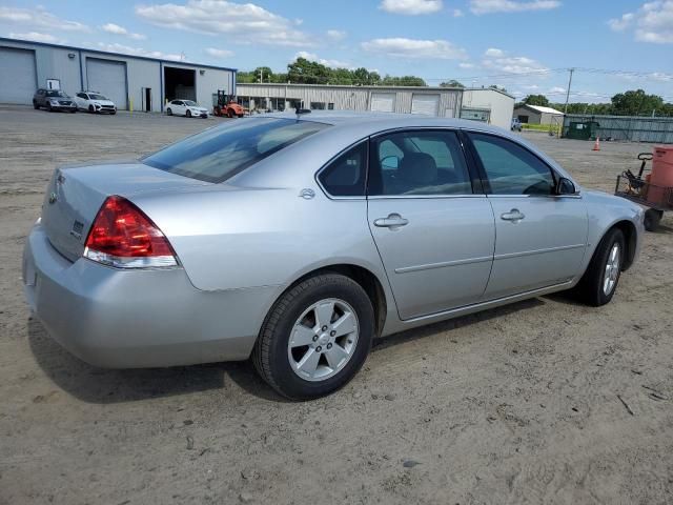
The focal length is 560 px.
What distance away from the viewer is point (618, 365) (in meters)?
3.80

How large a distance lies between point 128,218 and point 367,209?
4.18ft

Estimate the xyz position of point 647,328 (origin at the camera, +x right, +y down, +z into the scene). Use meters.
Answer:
(2.52, 0.62, 4.52)

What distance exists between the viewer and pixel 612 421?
309cm

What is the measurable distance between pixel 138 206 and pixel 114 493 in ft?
4.05

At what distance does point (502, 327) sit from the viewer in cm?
437

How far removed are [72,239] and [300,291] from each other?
45.5 inches

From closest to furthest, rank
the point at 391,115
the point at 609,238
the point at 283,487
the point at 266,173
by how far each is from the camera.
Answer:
the point at 283,487, the point at 266,173, the point at 391,115, the point at 609,238

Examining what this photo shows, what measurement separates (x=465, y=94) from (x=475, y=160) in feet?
218

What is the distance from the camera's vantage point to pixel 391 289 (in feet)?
10.8

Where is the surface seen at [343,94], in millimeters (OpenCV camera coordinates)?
(771, -17848, 62875)

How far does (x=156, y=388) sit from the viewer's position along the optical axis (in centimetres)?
317

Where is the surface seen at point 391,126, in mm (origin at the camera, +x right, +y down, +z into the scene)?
(344, -783, 3475)

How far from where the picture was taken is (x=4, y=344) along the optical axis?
11.7 ft

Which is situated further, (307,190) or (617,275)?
(617,275)

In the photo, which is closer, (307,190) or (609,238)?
(307,190)

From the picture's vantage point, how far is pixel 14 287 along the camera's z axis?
178 inches

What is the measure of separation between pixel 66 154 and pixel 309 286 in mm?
13383

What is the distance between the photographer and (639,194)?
8773 mm

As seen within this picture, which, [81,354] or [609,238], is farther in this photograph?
[609,238]

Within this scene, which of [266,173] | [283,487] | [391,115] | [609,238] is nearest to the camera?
[283,487]

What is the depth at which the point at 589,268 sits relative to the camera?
4750mm

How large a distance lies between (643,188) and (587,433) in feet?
22.9
